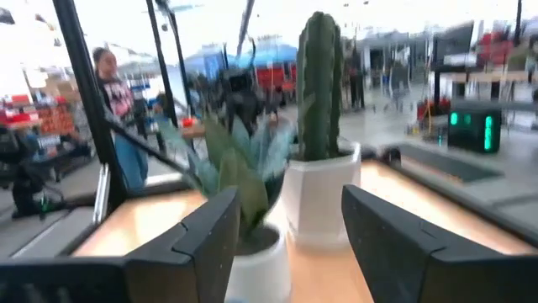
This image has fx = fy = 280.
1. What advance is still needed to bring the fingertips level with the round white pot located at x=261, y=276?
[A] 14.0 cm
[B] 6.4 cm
[A] 14.0 cm
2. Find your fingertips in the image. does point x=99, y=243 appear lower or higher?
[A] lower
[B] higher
[A] lower
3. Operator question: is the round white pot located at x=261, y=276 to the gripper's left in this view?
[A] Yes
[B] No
[A] Yes
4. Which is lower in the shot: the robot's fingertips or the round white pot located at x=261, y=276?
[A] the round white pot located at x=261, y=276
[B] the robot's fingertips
[A] the round white pot located at x=261, y=276
